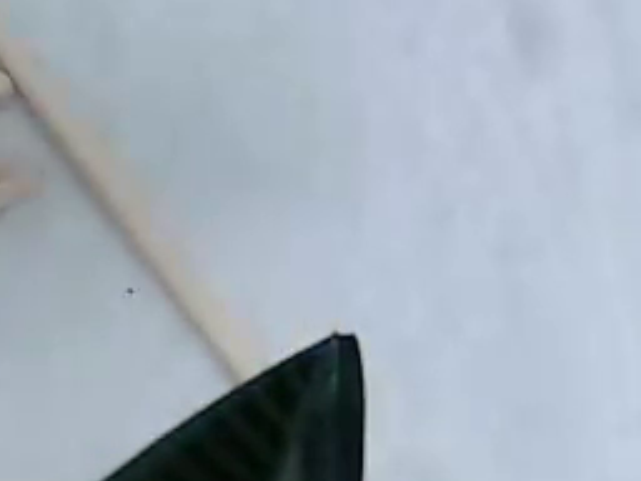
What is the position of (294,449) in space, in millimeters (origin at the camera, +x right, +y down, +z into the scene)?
(-3, 21, 115)

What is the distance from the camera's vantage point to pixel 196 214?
0.229m

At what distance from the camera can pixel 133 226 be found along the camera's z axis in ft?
0.756

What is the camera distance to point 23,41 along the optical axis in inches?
9.02

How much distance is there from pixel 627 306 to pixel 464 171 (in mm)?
43

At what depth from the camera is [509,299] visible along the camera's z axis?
22.6 centimetres

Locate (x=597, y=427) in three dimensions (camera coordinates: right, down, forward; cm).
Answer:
(5.7, 3.8, 22.7)

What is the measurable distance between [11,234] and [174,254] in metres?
0.032

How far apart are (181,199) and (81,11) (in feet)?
0.135

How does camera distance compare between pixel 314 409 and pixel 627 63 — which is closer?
pixel 314 409

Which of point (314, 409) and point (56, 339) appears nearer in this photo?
point (314, 409)

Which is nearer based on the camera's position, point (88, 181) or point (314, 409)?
point (314, 409)

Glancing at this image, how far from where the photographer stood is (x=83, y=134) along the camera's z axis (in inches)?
9.03

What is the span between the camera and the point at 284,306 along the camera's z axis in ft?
0.753

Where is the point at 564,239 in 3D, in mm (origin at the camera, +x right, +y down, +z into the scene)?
(49, 0, 224)

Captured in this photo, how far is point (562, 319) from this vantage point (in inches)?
8.88

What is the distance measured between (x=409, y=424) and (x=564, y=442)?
0.105 feet

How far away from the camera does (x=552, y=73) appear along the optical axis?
0.726 feet

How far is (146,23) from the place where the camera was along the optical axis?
0.227m

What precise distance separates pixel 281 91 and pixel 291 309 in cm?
4.4

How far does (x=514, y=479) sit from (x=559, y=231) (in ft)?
0.171
